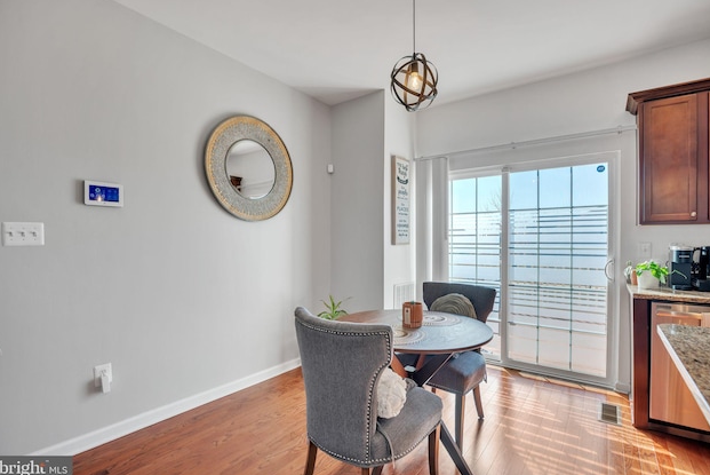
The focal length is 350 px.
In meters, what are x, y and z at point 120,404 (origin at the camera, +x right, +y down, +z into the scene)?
(-1.47, 1.04, 2.22)

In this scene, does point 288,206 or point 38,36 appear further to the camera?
point 288,206

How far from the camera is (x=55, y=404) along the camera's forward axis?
1971 mm

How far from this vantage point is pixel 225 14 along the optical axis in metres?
2.30

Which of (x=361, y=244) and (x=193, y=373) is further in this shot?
(x=361, y=244)

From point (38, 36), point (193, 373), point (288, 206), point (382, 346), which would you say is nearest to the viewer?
point (382, 346)

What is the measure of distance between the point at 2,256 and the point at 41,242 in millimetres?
166

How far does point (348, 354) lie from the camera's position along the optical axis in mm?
1321

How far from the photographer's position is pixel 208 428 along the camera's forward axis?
2.32 metres

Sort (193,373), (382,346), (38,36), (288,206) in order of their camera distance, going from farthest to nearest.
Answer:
(288,206)
(193,373)
(38,36)
(382,346)

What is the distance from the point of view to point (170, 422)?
7.84 ft

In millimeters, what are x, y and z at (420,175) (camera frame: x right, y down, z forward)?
(692, -654, 3729)

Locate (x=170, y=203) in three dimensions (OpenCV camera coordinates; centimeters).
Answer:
(-129, -24, 248)

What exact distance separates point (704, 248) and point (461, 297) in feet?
5.45

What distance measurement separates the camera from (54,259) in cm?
197

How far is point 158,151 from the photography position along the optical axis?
2.41 meters

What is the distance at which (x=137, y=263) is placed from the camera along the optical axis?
231 centimetres

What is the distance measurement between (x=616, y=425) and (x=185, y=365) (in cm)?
296

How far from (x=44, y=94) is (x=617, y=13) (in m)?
3.42

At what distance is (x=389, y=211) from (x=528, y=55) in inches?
67.0

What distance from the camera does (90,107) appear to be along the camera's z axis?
2.11m

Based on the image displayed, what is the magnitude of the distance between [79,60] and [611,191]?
150 inches

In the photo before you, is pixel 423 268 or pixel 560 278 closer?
pixel 560 278
